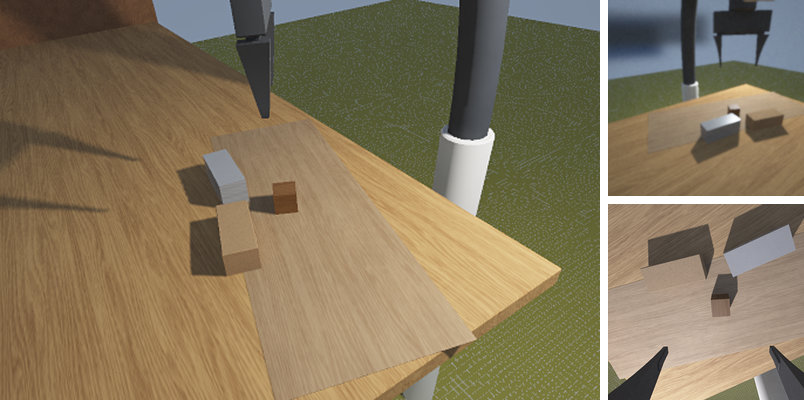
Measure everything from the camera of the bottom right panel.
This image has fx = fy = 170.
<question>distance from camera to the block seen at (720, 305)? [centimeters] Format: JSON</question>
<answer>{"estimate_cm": 30.1}</answer>
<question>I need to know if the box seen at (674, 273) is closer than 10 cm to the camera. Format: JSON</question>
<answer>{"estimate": false}</answer>
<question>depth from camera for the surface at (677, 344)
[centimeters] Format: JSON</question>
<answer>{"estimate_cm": 37.4}</answer>
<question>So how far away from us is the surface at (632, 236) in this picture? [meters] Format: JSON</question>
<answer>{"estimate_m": 0.308}</answer>
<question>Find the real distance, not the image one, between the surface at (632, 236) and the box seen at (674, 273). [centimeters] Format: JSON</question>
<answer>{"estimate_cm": 10.6}</answer>
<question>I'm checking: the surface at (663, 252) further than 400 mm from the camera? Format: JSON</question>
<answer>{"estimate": false}</answer>
